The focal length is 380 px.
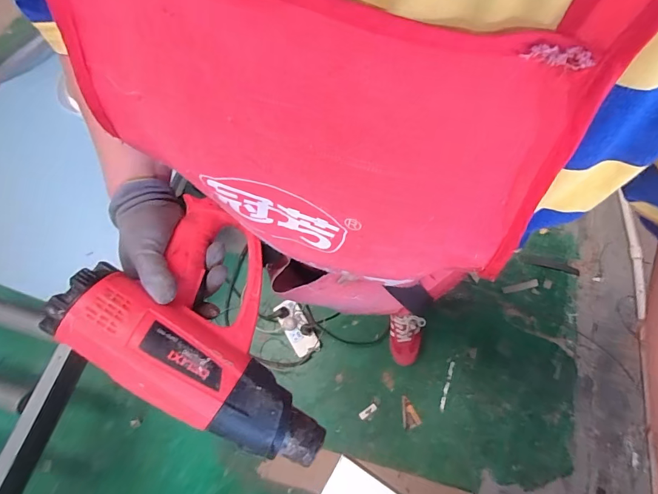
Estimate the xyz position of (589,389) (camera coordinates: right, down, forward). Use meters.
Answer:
(0.751, 0.408, 1.061)

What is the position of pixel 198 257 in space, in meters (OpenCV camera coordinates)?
(-0.127, 0.009, 0.383)

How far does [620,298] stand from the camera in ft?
3.771

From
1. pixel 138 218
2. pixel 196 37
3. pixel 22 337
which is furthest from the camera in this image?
pixel 22 337

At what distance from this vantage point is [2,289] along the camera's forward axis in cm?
142.3

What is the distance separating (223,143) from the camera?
20.3cm

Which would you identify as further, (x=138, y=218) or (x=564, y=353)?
(x=564, y=353)

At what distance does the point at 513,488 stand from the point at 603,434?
0.286 metres

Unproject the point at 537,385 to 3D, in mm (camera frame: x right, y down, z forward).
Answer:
(608, 400, 1085)

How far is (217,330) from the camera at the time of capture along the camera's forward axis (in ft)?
1.133

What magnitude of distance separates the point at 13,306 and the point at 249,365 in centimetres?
152.5

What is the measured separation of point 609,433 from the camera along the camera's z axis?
1009mm

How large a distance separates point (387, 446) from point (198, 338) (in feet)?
3.085

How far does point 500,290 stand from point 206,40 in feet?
3.980

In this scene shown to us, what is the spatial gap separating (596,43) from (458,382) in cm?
115.4

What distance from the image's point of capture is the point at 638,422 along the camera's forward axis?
102.2 centimetres

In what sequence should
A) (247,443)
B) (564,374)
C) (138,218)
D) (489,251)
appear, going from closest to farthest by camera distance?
(489,251) → (247,443) → (138,218) → (564,374)

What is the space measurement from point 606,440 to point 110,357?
1236mm

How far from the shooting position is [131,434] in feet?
3.800

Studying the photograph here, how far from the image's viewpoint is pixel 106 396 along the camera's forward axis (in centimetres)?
122.2

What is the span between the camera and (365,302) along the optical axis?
16.60 inches

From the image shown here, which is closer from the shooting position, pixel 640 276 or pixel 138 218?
pixel 138 218

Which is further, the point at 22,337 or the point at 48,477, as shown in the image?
the point at 22,337
